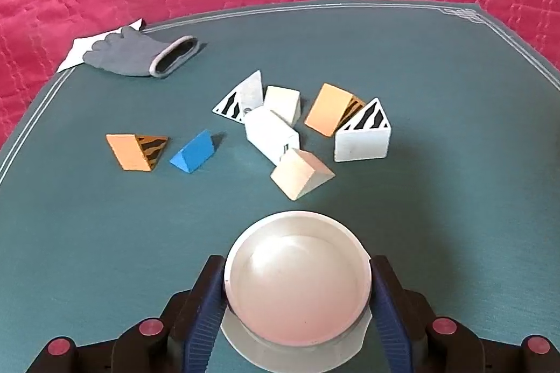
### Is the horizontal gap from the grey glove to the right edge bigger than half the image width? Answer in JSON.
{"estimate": "yes"}

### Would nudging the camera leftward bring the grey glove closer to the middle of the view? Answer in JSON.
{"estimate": "yes"}

